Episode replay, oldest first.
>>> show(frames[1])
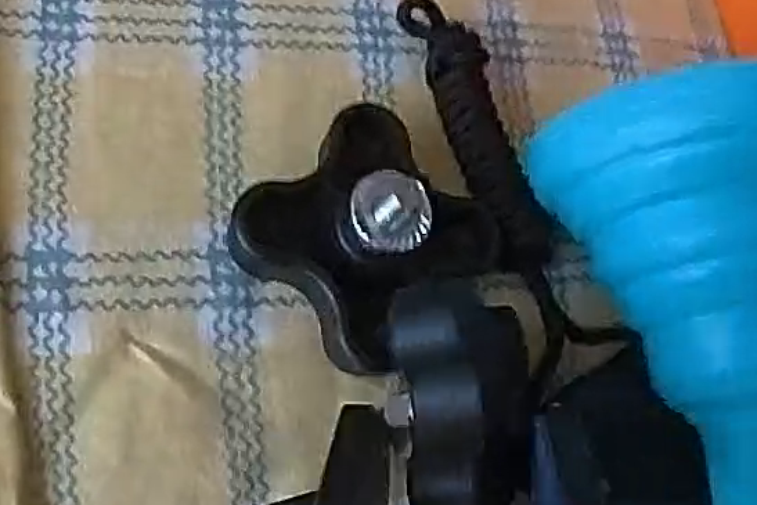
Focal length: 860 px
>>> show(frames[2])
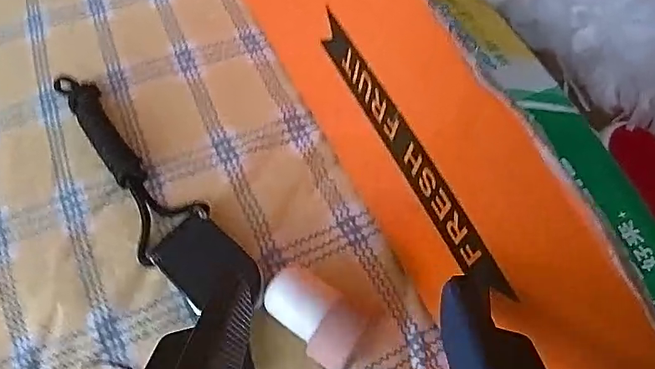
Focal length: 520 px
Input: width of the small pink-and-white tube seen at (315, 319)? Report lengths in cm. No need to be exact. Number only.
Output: 2
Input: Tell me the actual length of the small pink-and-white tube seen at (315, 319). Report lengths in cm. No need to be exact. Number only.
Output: 3
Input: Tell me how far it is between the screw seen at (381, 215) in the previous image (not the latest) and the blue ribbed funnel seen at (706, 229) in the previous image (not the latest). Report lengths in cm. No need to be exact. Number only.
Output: 5
